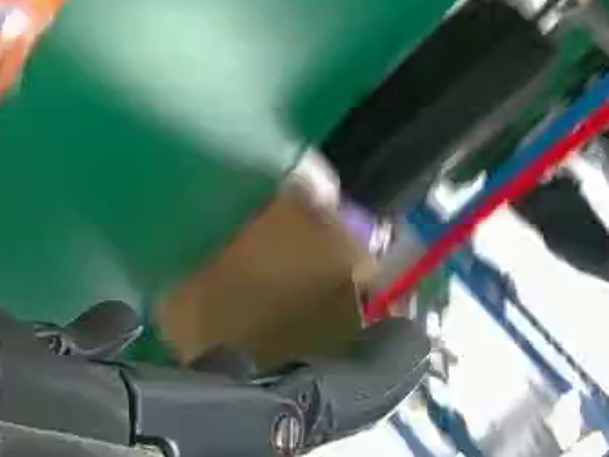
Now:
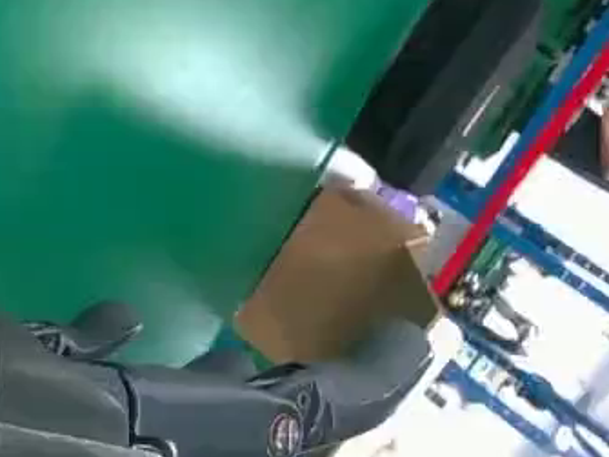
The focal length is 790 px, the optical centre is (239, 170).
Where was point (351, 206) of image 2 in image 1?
[305, 220]
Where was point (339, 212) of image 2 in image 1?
[289, 224]
